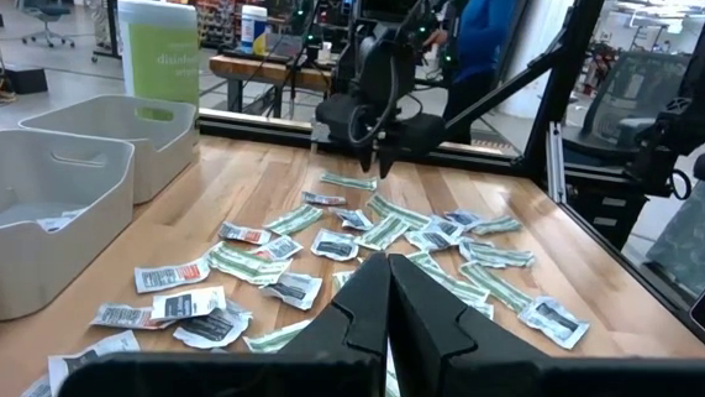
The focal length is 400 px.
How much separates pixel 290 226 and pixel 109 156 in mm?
207

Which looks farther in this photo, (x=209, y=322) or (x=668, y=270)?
(x=668, y=270)

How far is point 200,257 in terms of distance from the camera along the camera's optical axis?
392mm

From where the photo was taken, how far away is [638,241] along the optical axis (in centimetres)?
275.6

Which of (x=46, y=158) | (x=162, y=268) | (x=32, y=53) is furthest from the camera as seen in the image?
(x=32, y=53)

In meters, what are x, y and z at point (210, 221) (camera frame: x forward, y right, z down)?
(0.458, -0.163, 0.027)

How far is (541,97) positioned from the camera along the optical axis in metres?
0.779

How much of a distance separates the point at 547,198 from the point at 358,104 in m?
0.397

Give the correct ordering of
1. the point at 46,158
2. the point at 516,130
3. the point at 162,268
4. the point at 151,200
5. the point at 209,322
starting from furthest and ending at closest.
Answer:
1. the point at 516,130
2. the point at 151,200
3. the point at 46,158
4. the point at 162,268
5. the point at 209,322

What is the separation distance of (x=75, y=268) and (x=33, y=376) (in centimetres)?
10.6

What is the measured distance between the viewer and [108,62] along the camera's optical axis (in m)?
4.844

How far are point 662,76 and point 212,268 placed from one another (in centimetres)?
212.8

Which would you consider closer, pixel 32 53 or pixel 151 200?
pixel 151 200

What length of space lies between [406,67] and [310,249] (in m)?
0.231

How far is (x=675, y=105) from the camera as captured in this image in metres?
0.713

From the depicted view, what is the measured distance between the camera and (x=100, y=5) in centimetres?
466.0

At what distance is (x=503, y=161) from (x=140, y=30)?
654 millimetres

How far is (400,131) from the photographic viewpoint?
52.3 cm

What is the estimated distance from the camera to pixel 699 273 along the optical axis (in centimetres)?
231.6

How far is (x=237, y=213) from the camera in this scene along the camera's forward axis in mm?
485

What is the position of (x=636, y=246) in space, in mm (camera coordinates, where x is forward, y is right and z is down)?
(2743, 1976, 336)

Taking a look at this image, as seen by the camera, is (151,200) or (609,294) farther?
(151,200)

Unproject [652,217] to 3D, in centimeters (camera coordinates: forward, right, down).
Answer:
(284.3, 216.0, 13.5)
